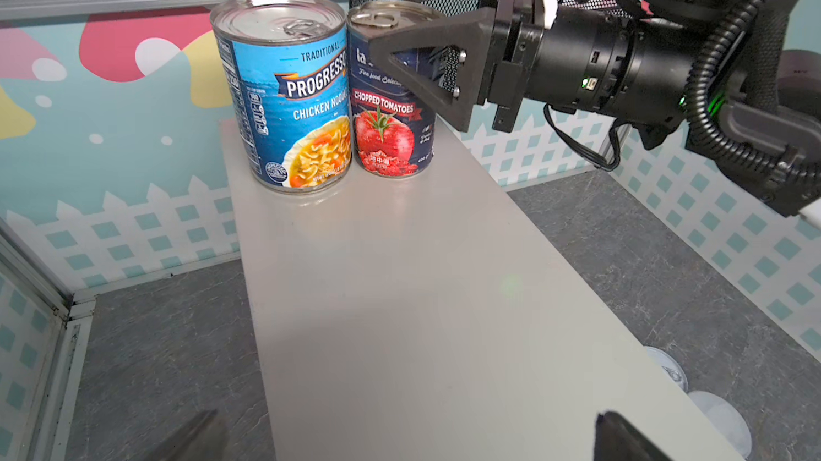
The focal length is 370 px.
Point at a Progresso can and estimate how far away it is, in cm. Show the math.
Position in the image: (279, 32)
Endpoints: (234, 104), (347, 74)
Apparent size = √((347 − 234)² + (104 − 74)²) = 117 px
Real size ≈ 7.8 cm
Depth = focal length × real size ÷ apparent size = 370 × 7.8 ÷ 117 = 24.7 cm
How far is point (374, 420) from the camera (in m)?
0.186
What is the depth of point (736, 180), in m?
0.214
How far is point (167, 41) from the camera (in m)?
0.475
